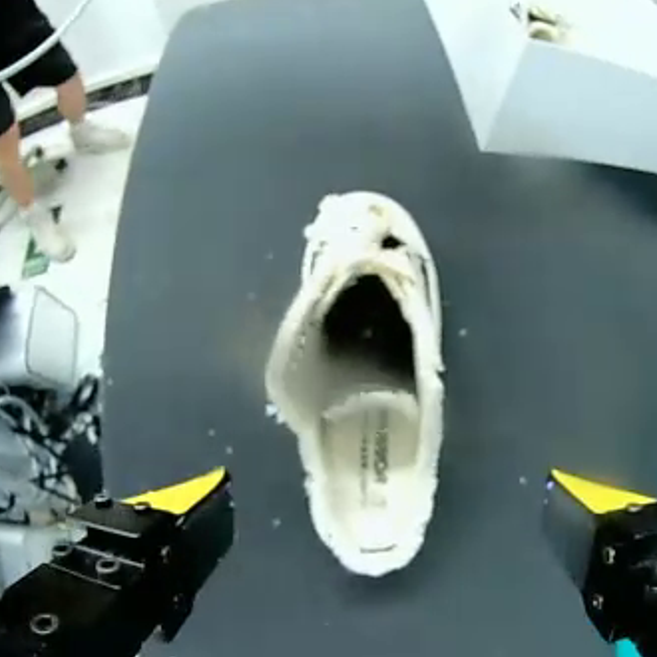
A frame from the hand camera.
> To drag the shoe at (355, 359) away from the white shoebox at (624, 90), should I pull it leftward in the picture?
yes
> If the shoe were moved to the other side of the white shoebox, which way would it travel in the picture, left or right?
right
